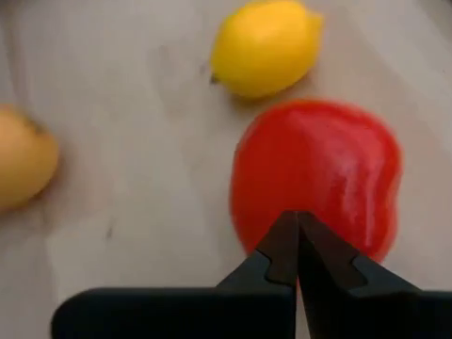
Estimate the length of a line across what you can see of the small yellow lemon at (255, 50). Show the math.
Actual size ≈ 5.9 cm
Opposite edges: (212, 50), (319, 50)
Size in pixels = 319 − 212 = 107 px
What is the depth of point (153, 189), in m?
0.170
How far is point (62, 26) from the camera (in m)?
0.207
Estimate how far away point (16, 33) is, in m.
0.209
